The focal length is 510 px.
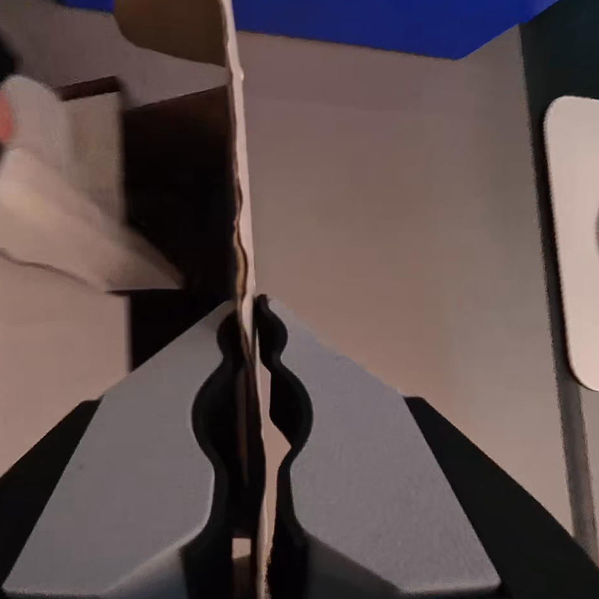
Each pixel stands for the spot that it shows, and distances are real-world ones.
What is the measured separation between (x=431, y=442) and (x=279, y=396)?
0.031m

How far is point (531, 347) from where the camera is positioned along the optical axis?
15.15 inches

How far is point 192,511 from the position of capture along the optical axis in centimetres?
7.1

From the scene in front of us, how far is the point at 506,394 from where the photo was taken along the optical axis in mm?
369

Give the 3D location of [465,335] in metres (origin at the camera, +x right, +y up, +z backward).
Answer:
(0.111, -0.028, -0.360)

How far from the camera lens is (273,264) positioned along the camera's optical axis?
0.308m

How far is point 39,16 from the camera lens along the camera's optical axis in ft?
0.891

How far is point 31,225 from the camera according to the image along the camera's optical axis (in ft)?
0.424

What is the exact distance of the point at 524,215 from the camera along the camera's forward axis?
1.306 feet

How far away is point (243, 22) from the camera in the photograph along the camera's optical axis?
311 millimetres

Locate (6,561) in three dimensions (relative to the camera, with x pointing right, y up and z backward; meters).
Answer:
(-0.038, -0.035, -0.062)

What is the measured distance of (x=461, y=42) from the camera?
14.28 inches

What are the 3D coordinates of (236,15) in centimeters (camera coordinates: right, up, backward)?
(-3.7, 15.6, -30.3)
